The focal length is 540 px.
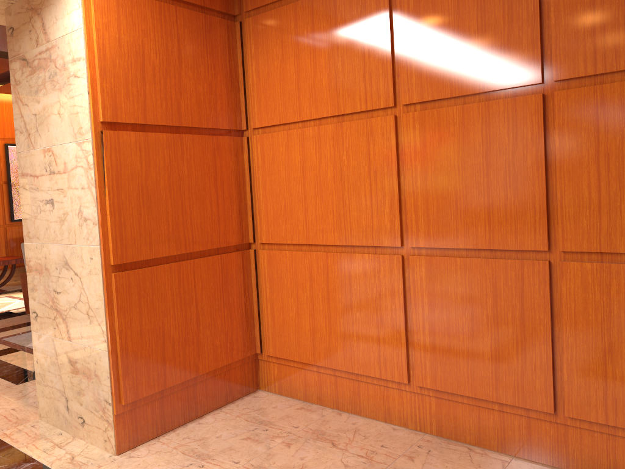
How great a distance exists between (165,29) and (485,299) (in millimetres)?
2453

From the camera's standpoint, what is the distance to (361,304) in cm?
330

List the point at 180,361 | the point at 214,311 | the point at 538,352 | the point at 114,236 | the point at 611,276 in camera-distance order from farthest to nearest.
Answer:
the point at 214,311 → the point at 180,361 → the point at 114,236 → the point at 538,352 → the point at 611,276

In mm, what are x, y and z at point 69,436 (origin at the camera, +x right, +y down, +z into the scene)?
(-1507, 1391, 3359)

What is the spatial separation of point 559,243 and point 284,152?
5.88 feet

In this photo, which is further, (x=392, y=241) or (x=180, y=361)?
(x=180, y=361)

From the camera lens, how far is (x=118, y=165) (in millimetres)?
3062

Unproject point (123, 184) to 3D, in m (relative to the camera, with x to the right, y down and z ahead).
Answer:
(-1.08, -0.16, 3.08)

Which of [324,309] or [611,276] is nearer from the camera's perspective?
[611,276]

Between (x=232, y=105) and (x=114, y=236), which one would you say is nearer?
(x=114, y=236)

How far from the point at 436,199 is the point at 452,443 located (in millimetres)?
1355

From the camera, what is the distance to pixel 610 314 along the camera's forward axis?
2451mm

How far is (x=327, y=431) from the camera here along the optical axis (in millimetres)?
3229

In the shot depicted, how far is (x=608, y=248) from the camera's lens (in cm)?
244

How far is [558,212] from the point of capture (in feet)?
8.39

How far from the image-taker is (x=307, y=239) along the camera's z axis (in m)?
3.53

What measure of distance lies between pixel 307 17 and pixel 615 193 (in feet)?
6.70

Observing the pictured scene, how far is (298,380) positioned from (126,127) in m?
2.00

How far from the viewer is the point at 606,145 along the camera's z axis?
2.41m

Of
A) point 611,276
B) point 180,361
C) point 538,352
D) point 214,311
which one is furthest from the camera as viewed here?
point 214,311

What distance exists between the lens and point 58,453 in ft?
10.3

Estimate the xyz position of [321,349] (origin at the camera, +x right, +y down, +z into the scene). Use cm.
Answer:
(6, 89, 352)

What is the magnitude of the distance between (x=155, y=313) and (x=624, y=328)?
248cm
